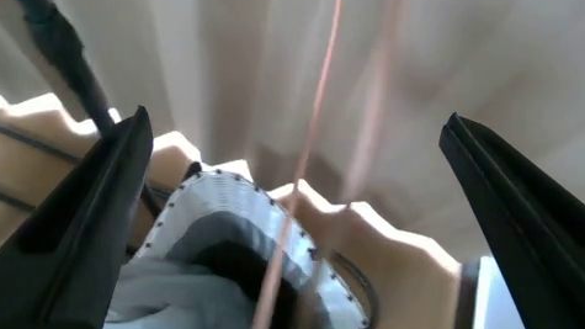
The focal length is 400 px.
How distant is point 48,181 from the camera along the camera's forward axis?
1033 mm

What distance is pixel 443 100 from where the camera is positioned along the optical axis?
0.544 meters

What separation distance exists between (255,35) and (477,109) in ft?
1.061

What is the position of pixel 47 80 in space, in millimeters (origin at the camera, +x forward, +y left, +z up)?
(882, 569, 195)

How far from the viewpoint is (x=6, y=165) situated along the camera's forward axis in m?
1.025

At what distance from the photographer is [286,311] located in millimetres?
903

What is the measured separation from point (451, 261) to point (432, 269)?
5.7 cm

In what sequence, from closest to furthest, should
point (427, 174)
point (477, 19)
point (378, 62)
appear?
point (477, 19), point (378, 62), point (427, 174)

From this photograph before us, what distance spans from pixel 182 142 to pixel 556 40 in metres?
0.902

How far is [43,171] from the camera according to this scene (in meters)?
1.034

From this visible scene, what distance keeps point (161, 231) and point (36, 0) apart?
42.3cm

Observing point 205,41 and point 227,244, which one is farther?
point 227,244

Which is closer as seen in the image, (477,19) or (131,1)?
(477,19)

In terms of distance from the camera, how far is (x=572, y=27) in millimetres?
380

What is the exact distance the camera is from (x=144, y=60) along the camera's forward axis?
29.56 inches

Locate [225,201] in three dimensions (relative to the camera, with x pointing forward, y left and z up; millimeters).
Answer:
(728, 120, -67)

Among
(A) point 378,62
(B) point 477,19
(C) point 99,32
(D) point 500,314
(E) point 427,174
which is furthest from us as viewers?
(D) point 500,314

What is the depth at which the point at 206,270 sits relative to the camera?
0.797 metres

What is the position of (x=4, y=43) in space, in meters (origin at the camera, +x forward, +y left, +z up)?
(0.830, 0.640, 0.268)

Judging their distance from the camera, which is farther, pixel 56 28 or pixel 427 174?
pixel 427 174

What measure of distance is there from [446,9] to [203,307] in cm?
58.8

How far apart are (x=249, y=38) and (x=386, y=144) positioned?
305 millimetres

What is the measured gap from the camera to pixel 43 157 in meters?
1.045
